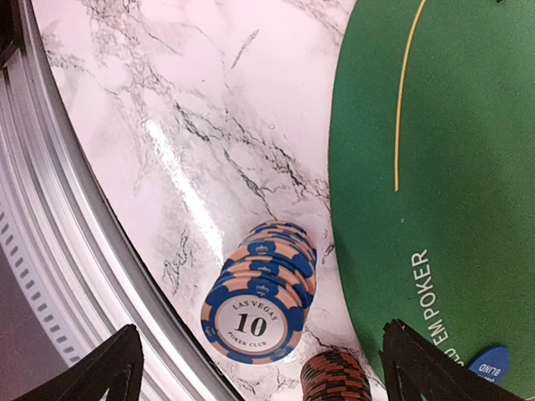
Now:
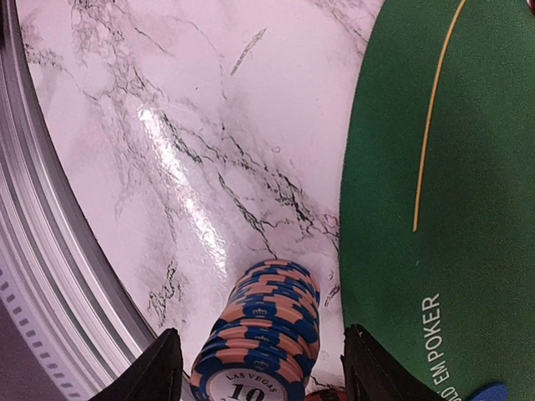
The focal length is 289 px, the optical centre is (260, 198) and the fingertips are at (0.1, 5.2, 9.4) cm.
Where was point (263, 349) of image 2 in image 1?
[265, 276]
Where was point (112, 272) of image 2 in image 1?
[129, 245]
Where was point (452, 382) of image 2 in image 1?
[452, 342]
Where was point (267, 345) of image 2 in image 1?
[269, 274]
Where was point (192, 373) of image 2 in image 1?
[203, 308]
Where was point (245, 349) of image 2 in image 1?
[249, 277]
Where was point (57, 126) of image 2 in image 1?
[80, 119]
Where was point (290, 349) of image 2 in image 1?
[289, 279]
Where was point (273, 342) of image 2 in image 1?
[274, 272]
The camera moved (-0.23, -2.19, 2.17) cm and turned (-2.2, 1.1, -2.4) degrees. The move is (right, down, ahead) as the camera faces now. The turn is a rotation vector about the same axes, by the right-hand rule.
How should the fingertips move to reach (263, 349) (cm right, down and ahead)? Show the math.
In image 1: (265, 276)
Lens distortion: too large to triangulate
Depth by eye ≈ 7.9 cm
Right of the camera ≈ 0.1 cm
Down from the camera ≈ 4.6 cm
From the fingertips = (right, down, depth) - fingertips = (0.1, 4.6, 7.9) - (0.1, 5.2, 9.4) = (0.0, -0.6, -1.5) cm
Between the fingers? maybe
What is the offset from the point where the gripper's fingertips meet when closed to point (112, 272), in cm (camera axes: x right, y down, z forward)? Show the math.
In image 1: (129, 245)
Lens distortion: too large to triangulate
Depth by eye ≈ 14.5 cm
Right of the camera ≈ -8.4 cm
Down from the camera ≈ 4.2 cm
From the fingertips = (right, down, depth) - fingertips = (-8.4, 4.2, 14.5) - (0.1, 5.2, 9.4) = (-8.5, -1.0, 5.1) cm
Between the fingers? no
